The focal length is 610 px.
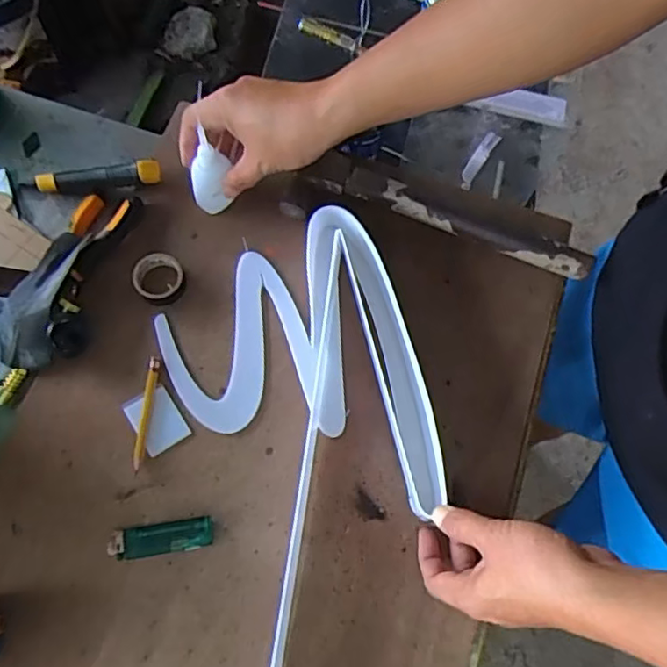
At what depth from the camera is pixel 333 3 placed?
94.2 cm

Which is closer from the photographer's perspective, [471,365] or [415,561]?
[415,561]

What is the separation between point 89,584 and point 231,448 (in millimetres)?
151

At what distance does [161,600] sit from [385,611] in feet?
0.582

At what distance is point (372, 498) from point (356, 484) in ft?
0.056

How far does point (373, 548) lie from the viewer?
1.636 feet

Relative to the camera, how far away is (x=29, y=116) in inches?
24.85

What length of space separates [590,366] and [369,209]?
0.876 ft

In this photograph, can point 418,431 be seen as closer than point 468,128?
Yes

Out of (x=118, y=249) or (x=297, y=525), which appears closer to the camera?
(x=297, y=525)

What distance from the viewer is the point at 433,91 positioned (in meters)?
0.434

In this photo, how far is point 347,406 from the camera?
533 mm

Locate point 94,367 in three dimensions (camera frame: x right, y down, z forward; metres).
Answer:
(-0.210, 0.030, 0.533)

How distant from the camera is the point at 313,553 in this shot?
19.46 inches

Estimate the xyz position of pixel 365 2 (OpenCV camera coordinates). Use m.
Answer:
(0.032, -0.329, 0.603)

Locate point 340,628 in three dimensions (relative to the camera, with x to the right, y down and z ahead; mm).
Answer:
(6, 232, 477)

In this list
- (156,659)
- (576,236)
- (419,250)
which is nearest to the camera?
(156,659)

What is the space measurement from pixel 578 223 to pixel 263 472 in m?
1.242

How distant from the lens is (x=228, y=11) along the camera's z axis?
4.836 feet

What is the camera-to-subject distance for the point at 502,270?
58.3 cm

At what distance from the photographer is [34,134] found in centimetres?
62.8

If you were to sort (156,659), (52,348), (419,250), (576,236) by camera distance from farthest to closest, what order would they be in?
(576,236)
(419,250)
(52,348)
(156,659)

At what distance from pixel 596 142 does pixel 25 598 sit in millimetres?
1629
